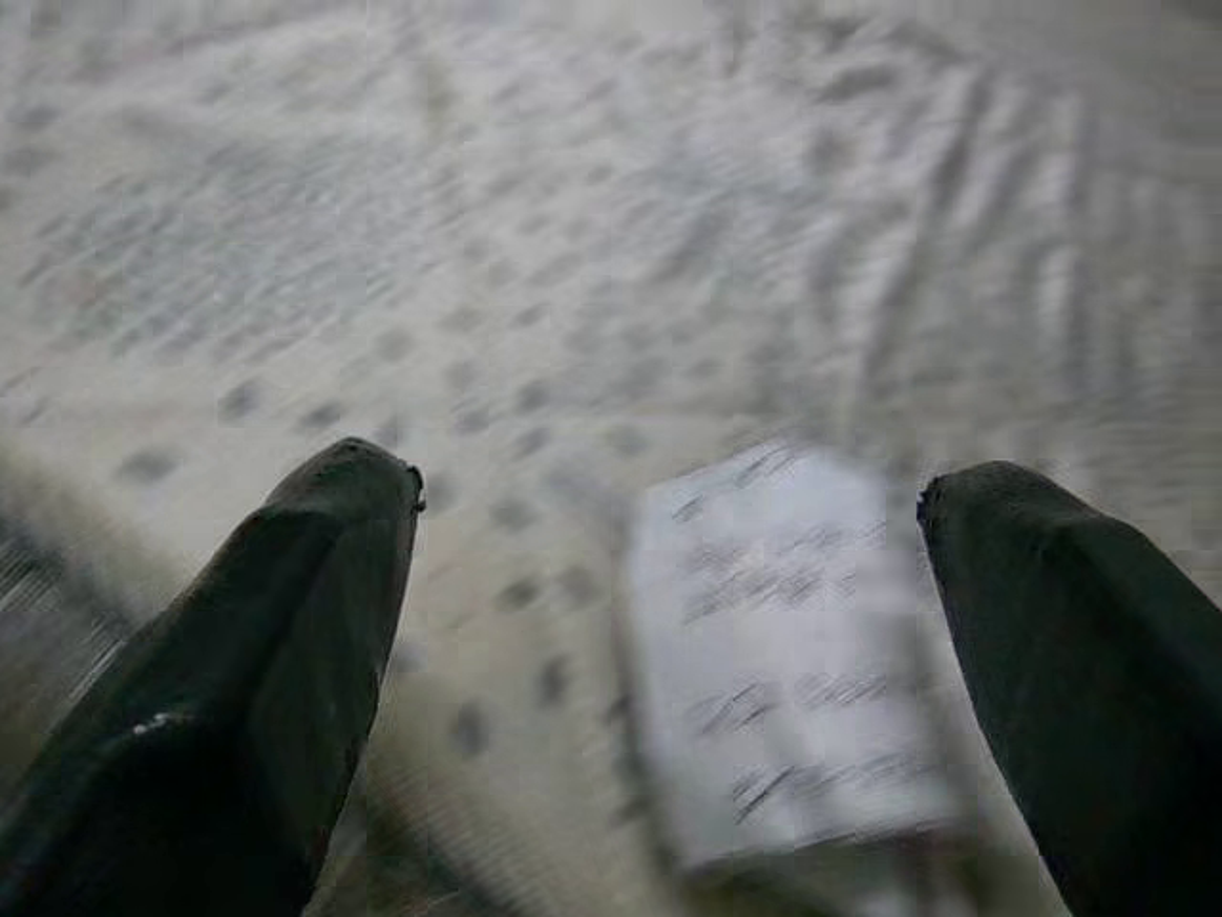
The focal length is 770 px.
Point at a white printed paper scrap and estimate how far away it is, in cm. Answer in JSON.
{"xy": [787, 734], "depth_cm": 11.0}
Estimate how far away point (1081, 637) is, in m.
0.07
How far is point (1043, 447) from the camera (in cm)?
23.9
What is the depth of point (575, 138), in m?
0.26
